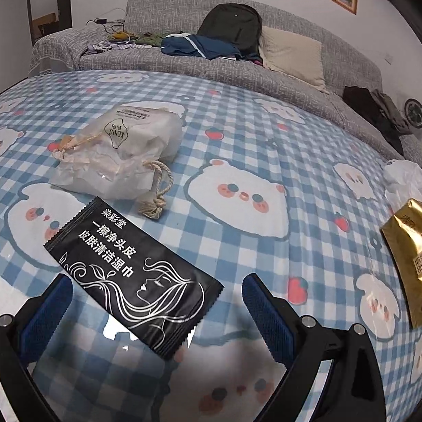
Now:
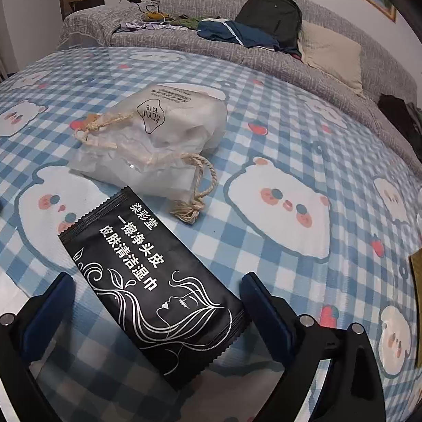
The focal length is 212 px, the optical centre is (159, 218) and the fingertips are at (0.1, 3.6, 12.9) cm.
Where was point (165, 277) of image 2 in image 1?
[139, 264]
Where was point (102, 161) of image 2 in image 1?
[78, 174]
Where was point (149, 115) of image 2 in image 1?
[114, 133]
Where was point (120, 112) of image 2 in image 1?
[91, 133]
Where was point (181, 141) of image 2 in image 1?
[143, 152]
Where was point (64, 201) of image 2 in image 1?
[48, 211]
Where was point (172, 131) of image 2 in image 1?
[134, 144]
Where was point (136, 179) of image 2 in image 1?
[107, 187]
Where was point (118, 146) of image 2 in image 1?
[91, 161]
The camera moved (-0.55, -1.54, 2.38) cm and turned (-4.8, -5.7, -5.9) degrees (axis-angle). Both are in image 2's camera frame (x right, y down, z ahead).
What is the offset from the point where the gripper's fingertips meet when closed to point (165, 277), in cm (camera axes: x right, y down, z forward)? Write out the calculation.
Match in image 1: (139, 264)
Lens distortion: small
Corrected for the turn = (139, 264) rotated by (4.8, 5.7, 5.9) degrees = (157, 244)
Parallax in y = 244 − 277 = -33 px
Pixels from centre = 244 − 218 = 26 px
Depth = (focal length × move down − pixels from centre × move ahead) ÷ parallax = (212 × (-1.54) − 26 × 2.38) ÷ (-33) = (-326.48 − 61.88) ÷ (-33) = -388.36 ÷ (-33) = 11.8 cm
Right of the camera = (x − centre x) × depth ÷ focal length = (165 − 159) × 11.8 ÷ 212 = 0.3 cm
Down from the camera = (y − centre y) × depth ÷ focal length = (277 − 218) × 11.8 ÷ 212 = 3.3 cm
From the fingertips = (right, down, depth) − fingertips = (0.3, 3.3, 11.8) − (0.1, 3.6, 12.9) = (0.2, -0.3, -1.1) cm
Between the fingers? yes
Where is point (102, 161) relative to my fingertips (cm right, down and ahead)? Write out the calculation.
Match in image 1: (78, 174)
Lens distortion: too large to triangulate
Depth by eye ≈ 14.4 cm
Right of the camera ≈ -4.1 cm
Down from the camera ≈ -4.1 cm
From the fingertips = (right, down, depth) − fingertips = (-4.1, -4.1, 14.4) − (0.1, 3.6, 12.9) = (-4.2, -7.7, 1.5) cm
Between the fingers? no
